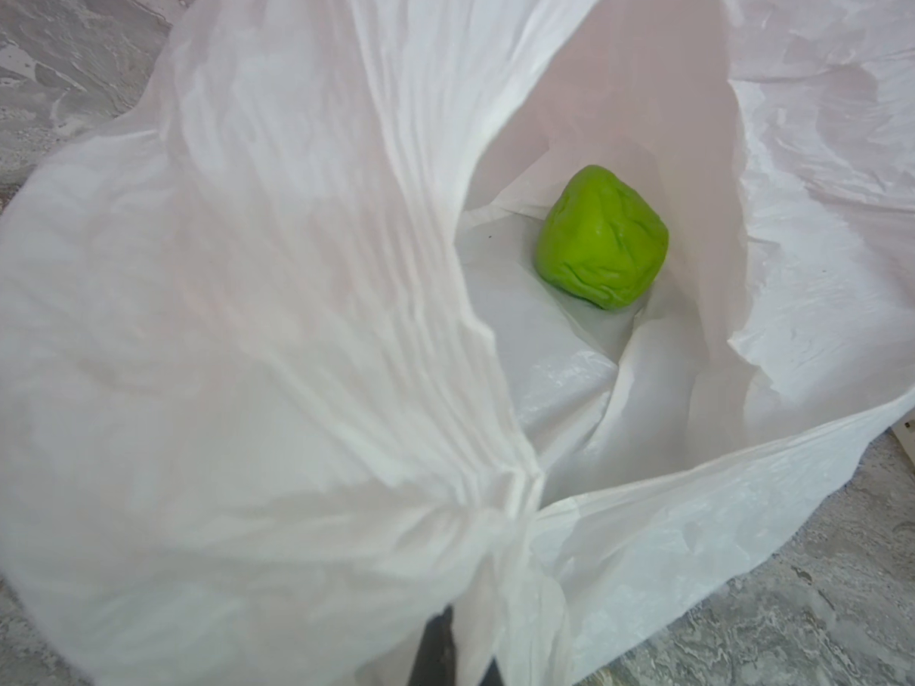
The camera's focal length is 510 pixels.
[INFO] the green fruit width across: 7.2 centimeters
